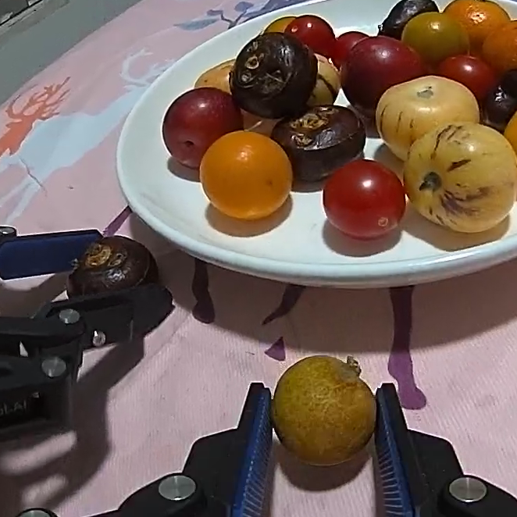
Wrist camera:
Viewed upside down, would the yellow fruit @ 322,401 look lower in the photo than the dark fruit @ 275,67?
no
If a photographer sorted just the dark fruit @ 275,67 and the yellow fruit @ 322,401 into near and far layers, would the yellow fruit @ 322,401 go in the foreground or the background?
the foreground
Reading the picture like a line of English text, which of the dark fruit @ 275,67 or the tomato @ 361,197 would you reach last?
the tomato
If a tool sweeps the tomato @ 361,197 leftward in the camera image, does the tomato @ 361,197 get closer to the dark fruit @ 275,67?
yes
